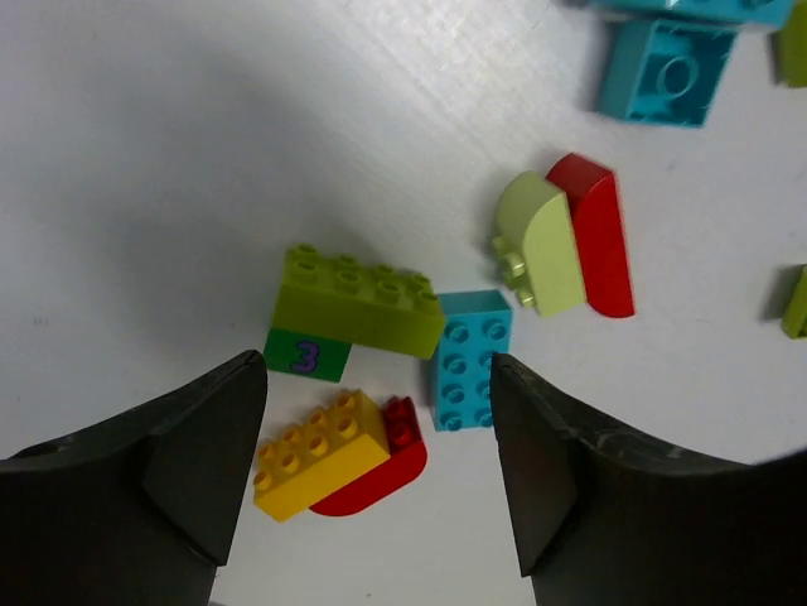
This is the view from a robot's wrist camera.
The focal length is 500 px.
Tap the green brick @ x=795, y=322 on its side nearest the green lego @ x=341, y=299. Does it scoot left or right as the camera sees it?
Answer: right
If a tracker's offset is estimated x minus true x (rightward positive), and it put the estimate on the green brick @ x=795, y=322 when the truth was the green lego @ x=341, y=299, is the offset positive or negative?
Answer: positive
